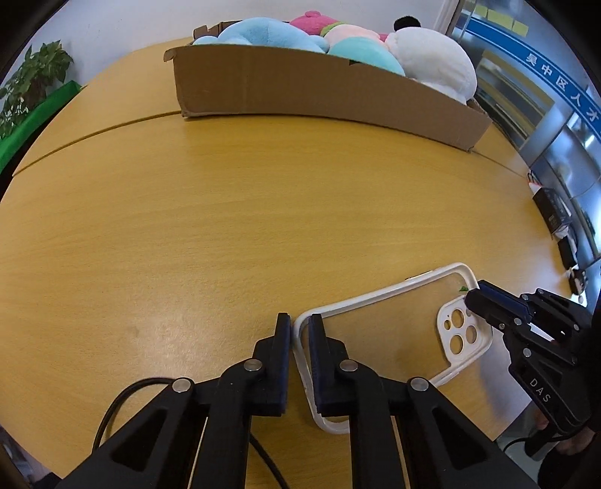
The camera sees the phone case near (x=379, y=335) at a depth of 0.137 meters.
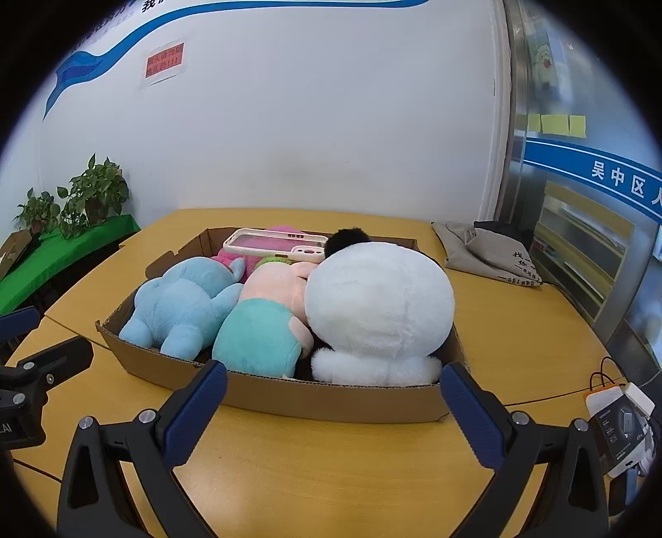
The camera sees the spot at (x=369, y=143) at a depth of 0.791 meters.
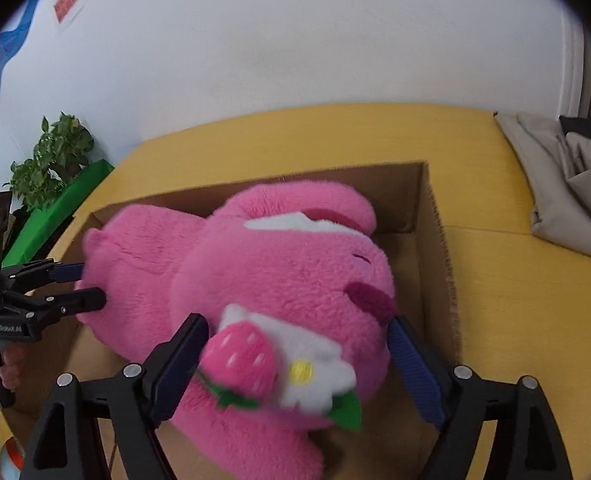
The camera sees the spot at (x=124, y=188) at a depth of 0.601 meters.
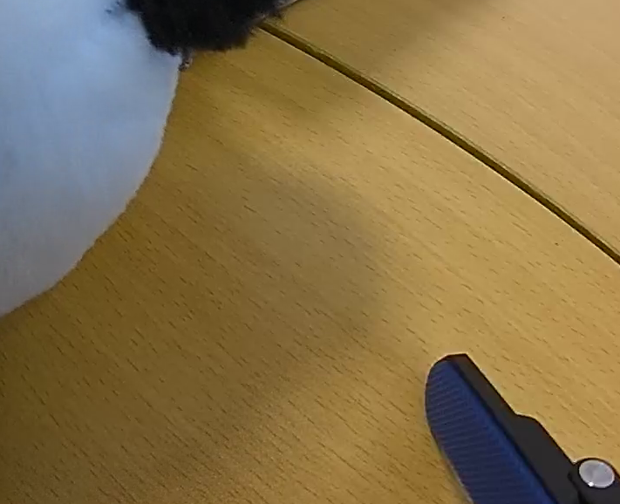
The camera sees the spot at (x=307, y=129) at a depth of 0.166 meters.
